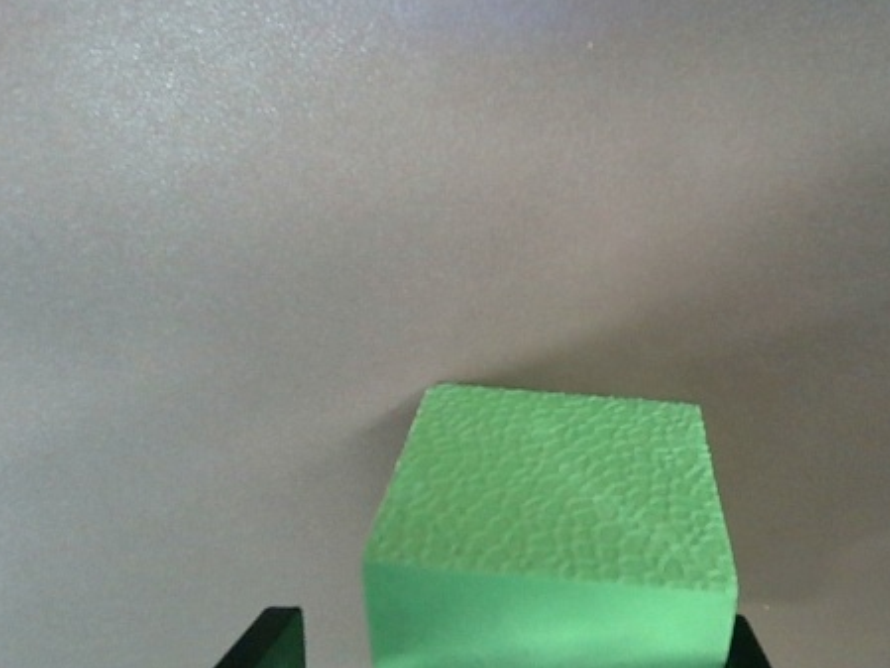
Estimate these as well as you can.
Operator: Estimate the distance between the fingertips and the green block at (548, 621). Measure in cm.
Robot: My estimate: 4.3 cm.
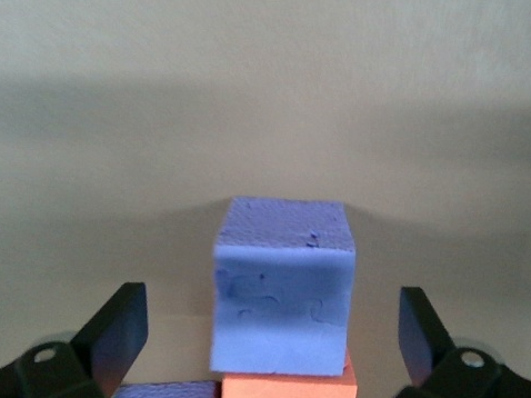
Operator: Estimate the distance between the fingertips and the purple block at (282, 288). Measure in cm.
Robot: My estimate: 0.8 cm.
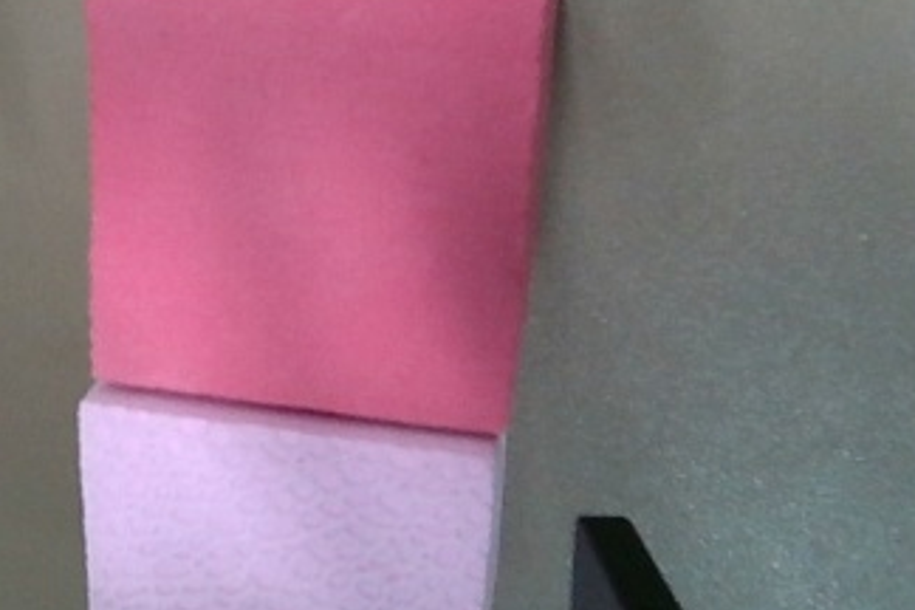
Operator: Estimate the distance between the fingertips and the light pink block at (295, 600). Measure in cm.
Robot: My estimate: 1.0 cm.
